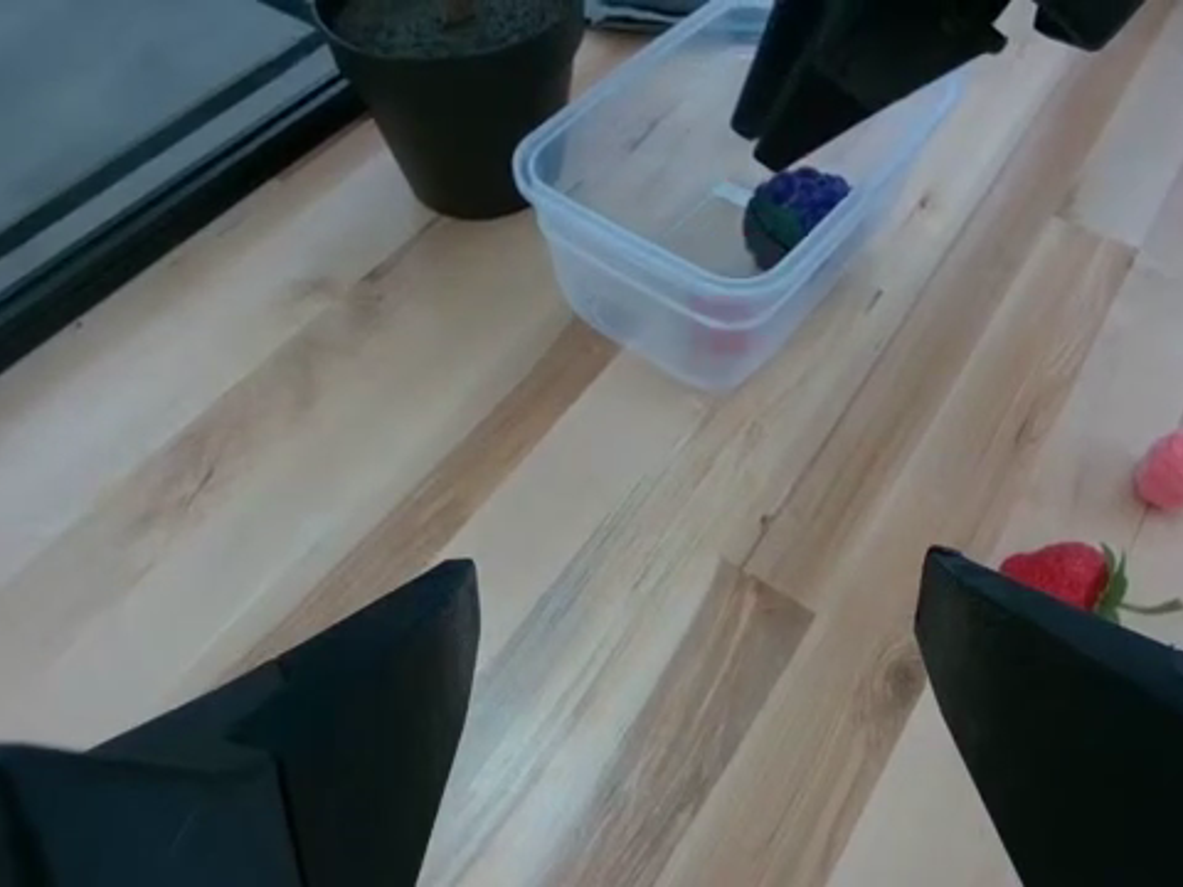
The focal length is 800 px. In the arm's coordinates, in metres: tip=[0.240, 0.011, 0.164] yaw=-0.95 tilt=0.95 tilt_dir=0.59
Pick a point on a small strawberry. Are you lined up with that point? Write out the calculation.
Small strawberry: at (1073, 570)
Going straight down, the gripper lands at: (630, 823)
Error right in the picture ≈ 0.153 m
Error up in the picture ≈ 0.075 m
Picture right, in the arm's axes = (cos(yaw), sin(yaw)) = (cos(-0.95), sin(-0.95)) = (0.582, -0.813)
Picture up, in the arm's axes = (-sin(yaw), cos(yaw)) = (0.813, 0.582)
Move = error right · picture right + error up · picture up = 0.153 · (0.582, -0.813) + 0.075 · (0.813, 0.582) = (0.150, -0.081) m
New position = tip + move = (0.240, 0.011) + (0.150, -0.081) = (0.390, -0.070) m
Length of the move = √(0.150² + (-0.081)²) = 0.170 m
Lined up (within 0.02 m)? 0.170 ≥ 0.02, so no
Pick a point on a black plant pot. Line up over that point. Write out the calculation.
Black plant pot: at (454, 102)
Going straight down, the gripper lands at: (630, 823)
Error right in the picture ≈ -0.075 m
Error up in the picture ≈ 0.268 m
Picture right, in the arm's axes = (cos(yaw), sin(yaw)) = (cos(-0.95), sin(-0.95)) = (0.582, -0.813)
Picture up, in the arm's axes = (-sin(yaw), cos(yaw)) = (0.813, 0.582)
Move = error right · picture right + error up · picture up = -0.075 · (0.582, -0.813) + 0.268 · (0.813, 0.582) = (0.174, 0.217) m
New position = tip + move = (0.240, 0.011) + (0.174, 0.217) = (0.414, 0.228) m
Length of the move = √(0.174² + 0.217²) = 0.278 m
Already lined up (within 0.02 m)? 0.278 ≥ 0.02, so no
